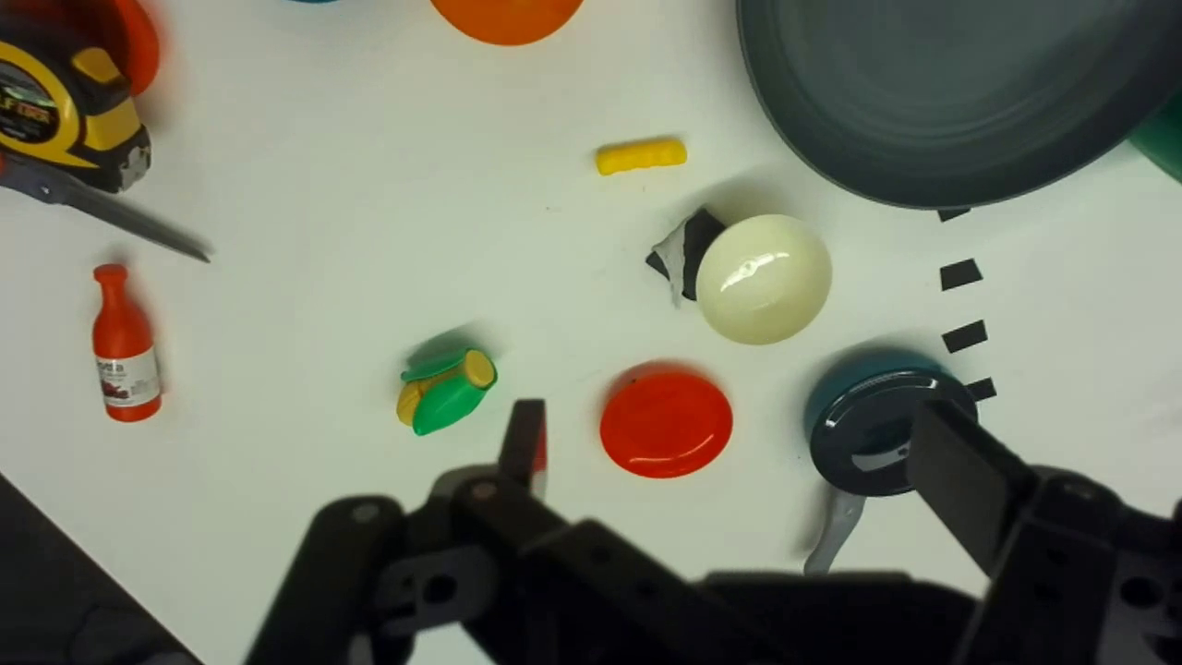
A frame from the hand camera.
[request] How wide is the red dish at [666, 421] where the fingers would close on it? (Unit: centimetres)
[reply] 9.7cm
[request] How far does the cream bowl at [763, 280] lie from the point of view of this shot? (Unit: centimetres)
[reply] 42.0cm
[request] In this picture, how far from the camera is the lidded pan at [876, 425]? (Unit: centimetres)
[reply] 47.2cm
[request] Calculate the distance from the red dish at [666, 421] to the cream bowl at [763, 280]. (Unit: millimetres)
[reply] 138mm
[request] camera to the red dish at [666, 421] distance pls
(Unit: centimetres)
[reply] 50.3cm
